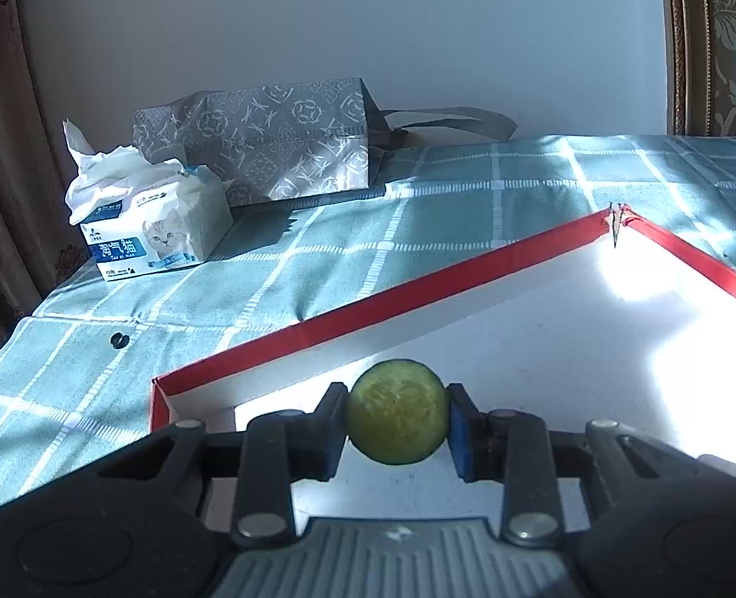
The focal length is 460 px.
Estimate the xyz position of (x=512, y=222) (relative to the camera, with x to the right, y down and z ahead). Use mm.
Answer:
(122, -64, 374)

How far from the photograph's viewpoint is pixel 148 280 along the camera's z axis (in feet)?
1.355

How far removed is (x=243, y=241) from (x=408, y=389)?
0.354 meters

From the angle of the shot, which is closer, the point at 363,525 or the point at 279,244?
the point at 363,525

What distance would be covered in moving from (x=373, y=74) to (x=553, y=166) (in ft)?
1.233

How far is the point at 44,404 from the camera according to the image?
0.281 meters

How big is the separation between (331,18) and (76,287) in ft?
1.813

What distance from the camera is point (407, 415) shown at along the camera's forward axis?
0.405ft

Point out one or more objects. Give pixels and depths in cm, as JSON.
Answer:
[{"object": "cucumber chunk", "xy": [397, 420], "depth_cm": 12.3}, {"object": "red tray", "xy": [413, 293], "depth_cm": 26.4}]

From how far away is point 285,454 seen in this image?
85 millimetres

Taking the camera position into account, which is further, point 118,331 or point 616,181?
point 616,181

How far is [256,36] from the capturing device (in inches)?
27.06

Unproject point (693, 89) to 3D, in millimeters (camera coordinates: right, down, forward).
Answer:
(471, -303, 501)

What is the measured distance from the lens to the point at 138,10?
2.246ft

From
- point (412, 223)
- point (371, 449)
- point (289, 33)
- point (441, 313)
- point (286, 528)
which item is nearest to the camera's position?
point (286, 528)

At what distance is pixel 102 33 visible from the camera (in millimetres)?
718

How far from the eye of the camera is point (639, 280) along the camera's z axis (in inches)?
10.37

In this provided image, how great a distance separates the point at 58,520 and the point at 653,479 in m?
0.100
